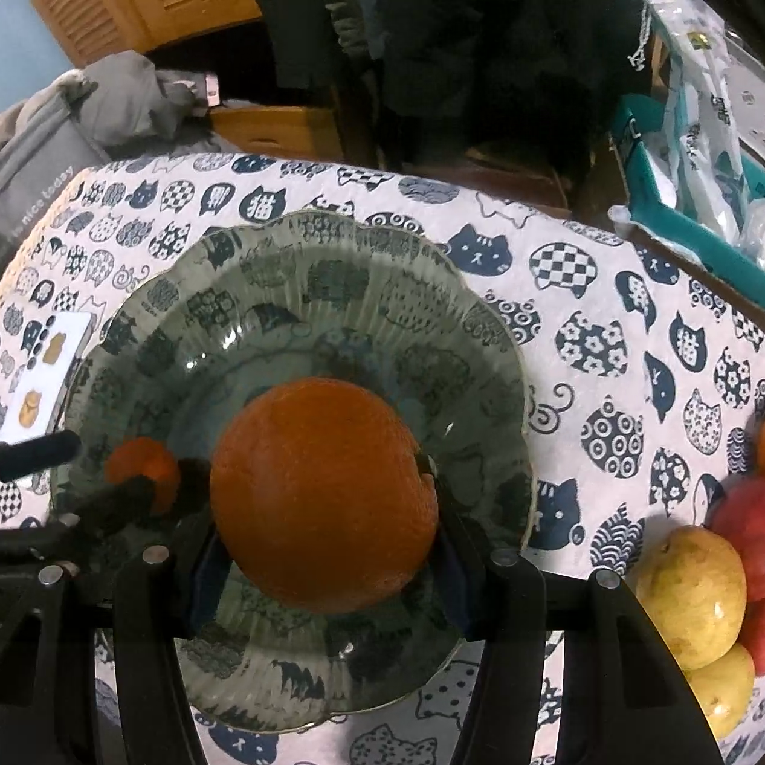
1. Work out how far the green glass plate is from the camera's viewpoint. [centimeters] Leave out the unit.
23.4
